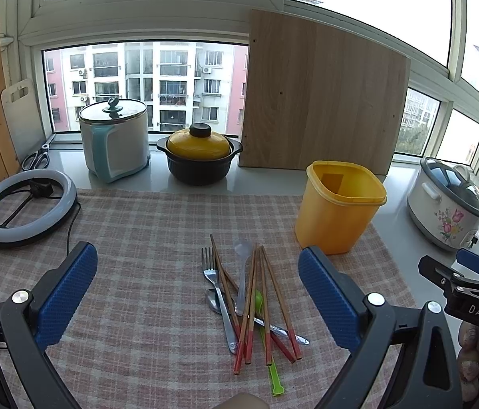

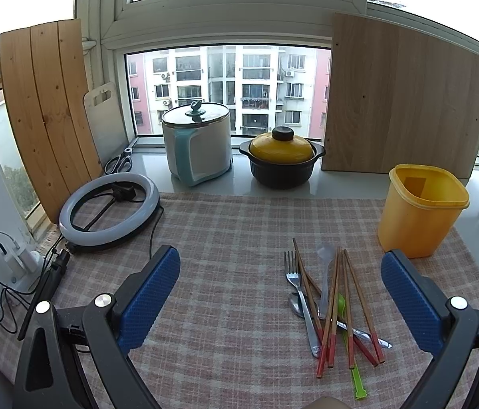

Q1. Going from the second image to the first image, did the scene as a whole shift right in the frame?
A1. no

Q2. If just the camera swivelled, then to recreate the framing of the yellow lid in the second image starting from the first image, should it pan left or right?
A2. left

